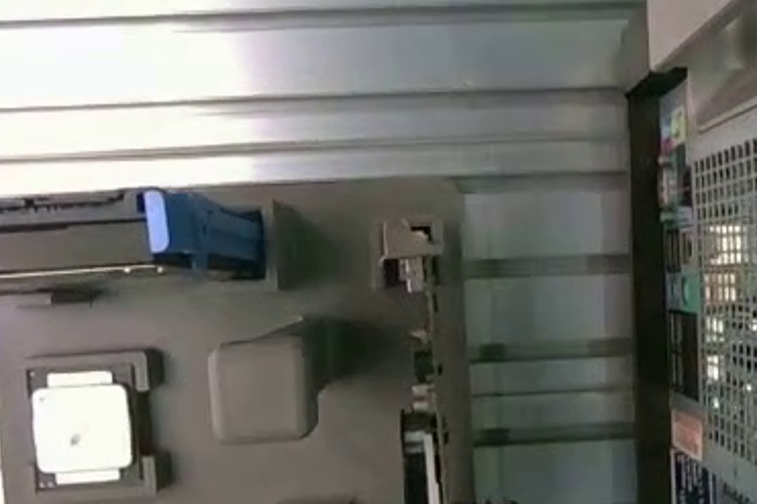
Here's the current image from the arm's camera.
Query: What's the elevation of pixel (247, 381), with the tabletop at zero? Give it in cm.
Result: Its height is 14.6 cm.
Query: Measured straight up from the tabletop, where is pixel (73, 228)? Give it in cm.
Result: It's 15.7 cm up.
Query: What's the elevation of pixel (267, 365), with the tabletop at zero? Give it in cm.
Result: Its height is 14.6 cm.
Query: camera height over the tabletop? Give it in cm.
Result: The camera is at 37.8 cm.
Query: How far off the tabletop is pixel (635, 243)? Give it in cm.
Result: Its height is 1.6 cm.
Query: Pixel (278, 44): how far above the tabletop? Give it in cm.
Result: Its height is 0.0 cm.
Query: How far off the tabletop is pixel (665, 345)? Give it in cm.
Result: It's 1.6 cm up.
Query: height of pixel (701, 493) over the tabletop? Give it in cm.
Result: It's 1.6 cm up.
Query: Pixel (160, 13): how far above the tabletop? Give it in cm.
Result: It's 0.0 cm up.
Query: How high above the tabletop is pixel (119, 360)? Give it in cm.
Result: It's 1.8 cm up.
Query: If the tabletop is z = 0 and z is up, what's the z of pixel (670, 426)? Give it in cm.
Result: Its height is 1.6 cm.
